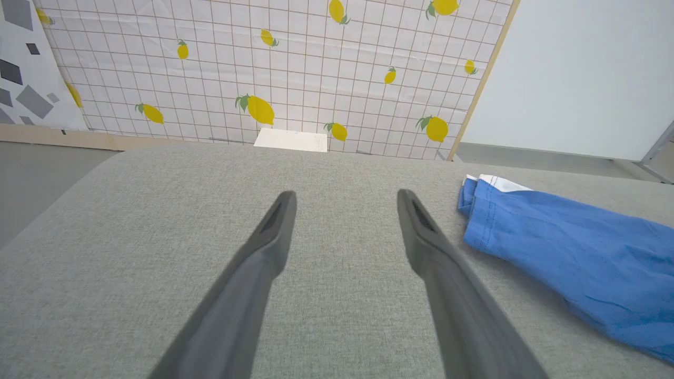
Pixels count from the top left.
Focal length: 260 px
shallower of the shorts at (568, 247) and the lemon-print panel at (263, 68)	The shorts
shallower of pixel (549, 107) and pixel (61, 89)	Pixel (61, 89)
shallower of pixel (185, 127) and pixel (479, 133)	Pixel (185, 127)
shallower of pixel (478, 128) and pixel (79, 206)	Pixel (79, 206)
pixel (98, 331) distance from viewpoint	15.1 cm
